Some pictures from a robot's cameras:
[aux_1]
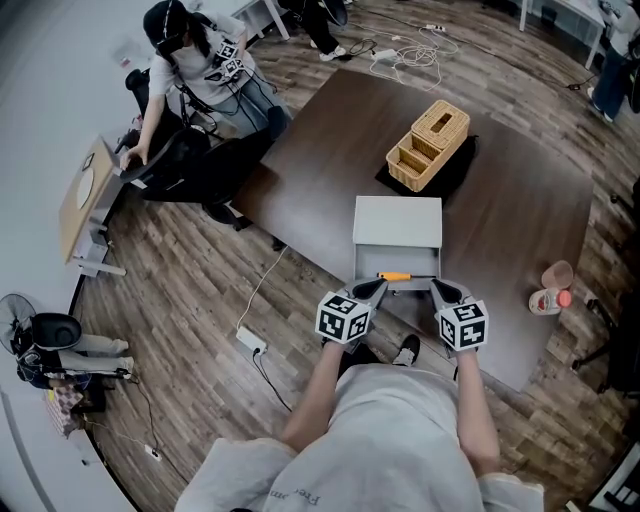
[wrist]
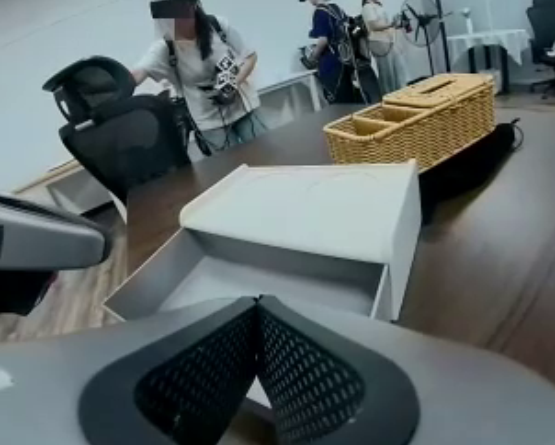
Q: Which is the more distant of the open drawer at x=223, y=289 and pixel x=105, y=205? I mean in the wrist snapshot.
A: pixel x=105, y=205
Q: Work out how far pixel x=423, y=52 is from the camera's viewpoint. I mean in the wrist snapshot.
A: 3319 mm
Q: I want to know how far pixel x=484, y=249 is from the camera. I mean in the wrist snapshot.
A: 252 mm
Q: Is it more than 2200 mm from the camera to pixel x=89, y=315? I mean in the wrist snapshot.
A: no
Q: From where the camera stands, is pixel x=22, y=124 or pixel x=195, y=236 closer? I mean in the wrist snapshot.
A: pixel x=195, y=236
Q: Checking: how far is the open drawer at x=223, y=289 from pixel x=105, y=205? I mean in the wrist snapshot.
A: 3064 mm
